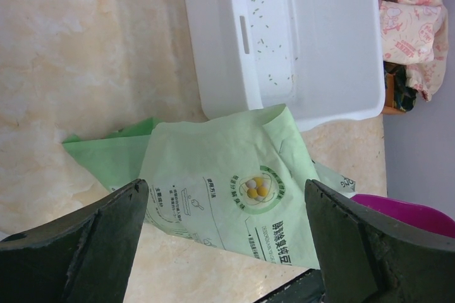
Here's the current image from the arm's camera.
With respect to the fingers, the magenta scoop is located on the right.
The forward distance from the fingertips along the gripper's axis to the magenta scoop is 47 mm.
